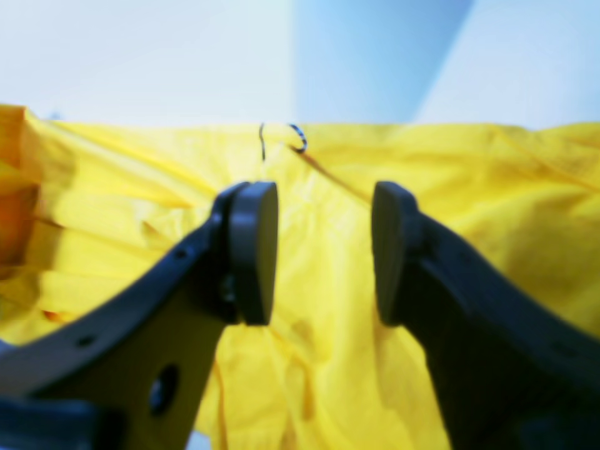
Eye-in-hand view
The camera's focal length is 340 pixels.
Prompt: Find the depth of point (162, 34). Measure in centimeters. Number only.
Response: 28.1

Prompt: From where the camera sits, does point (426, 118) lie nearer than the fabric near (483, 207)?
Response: No.

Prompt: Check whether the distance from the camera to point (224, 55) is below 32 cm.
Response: Yes.

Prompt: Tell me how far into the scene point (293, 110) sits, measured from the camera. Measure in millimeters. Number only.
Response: 219

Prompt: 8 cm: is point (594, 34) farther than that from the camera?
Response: Yes.

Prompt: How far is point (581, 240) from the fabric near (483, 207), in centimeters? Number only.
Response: 4.0

